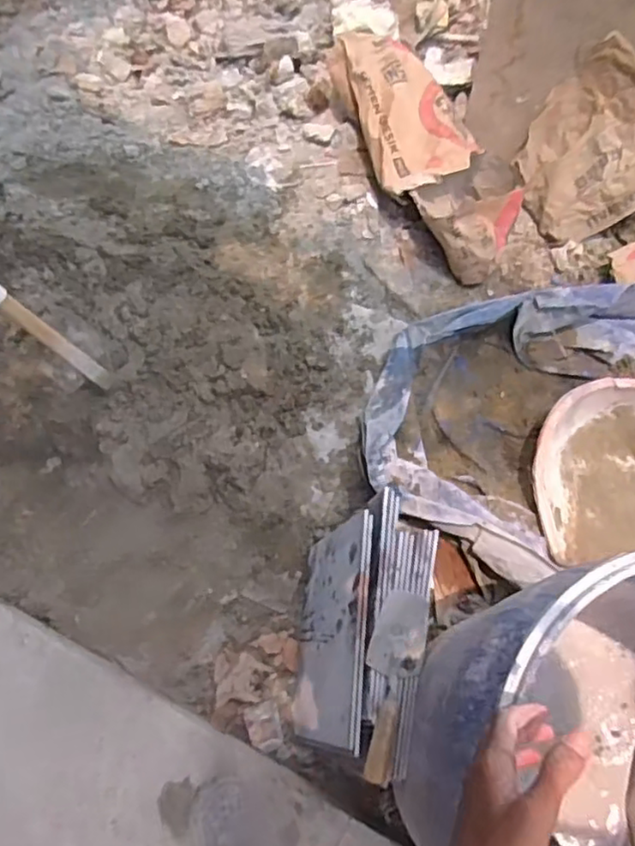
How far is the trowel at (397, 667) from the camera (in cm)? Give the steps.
Opposite edges: (408, 591), (366, 781)
Physical size ≈ 31.2 cm
Size in pixels = √((408 − 366)² + (781 − 591)²) = 195 px
Focal length ≈ 660 px
Distance = focal length × physical size / size in pixels = 660 × 31.2 / 195 = 105.6 cm
